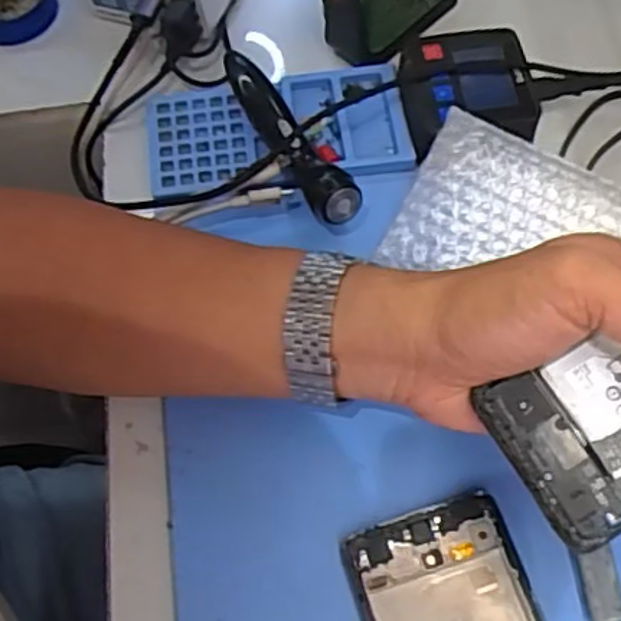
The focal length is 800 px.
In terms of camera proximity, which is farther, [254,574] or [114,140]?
[114,140]

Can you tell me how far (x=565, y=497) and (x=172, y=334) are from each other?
17.3cm

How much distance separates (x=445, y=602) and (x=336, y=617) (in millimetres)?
49

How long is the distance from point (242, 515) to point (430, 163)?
0.204 meters

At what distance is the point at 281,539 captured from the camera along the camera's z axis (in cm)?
37.4

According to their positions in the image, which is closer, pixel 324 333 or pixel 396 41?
pixel 324 333

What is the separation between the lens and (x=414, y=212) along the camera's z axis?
0.424 m

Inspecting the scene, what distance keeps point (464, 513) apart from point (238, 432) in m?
0.114

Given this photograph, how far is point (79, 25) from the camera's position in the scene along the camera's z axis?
1.723 ft

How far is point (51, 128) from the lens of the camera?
0.505 meters

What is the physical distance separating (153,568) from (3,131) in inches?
11.43

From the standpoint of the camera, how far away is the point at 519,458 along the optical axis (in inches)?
12.11

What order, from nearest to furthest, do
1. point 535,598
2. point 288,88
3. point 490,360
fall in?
point 490,360 → point 535,598 → point 288,88

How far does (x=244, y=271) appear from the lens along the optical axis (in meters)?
0.345

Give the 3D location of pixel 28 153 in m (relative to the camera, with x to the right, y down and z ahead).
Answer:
(-0.182, -0.101, 0.517)

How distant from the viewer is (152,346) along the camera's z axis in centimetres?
35.8

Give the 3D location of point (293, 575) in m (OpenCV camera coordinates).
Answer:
(-0.008, 0.120, 0.368)

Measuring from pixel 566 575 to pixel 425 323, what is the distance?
0.488 feet

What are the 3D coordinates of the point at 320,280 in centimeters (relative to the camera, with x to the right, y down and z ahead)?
(0.4, -1.2, 33.1)

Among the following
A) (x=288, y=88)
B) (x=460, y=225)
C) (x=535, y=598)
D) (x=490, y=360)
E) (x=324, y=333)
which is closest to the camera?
(x=490, y=360)

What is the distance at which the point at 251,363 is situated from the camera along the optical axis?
34.0 centimetres

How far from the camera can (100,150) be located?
1.574 feet
